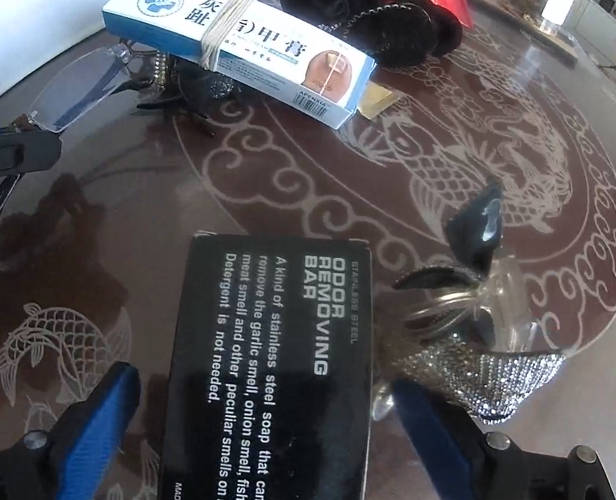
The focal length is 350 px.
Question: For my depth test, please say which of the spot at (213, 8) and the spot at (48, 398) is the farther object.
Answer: The spot at (213, 8).

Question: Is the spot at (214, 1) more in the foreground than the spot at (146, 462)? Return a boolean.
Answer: False

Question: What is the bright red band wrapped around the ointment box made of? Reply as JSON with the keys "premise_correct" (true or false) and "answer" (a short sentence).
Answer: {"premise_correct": false, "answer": "The band around the ointment box is pale beige, not bright red, and it looks like a rubber band."}

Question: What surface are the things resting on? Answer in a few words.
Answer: A dark brown tabletop with fish patterns

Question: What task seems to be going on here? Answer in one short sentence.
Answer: The gripper seems to be reaching to pick up the black odor removing bar box.

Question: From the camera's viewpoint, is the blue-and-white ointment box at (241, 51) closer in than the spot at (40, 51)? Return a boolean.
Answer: True

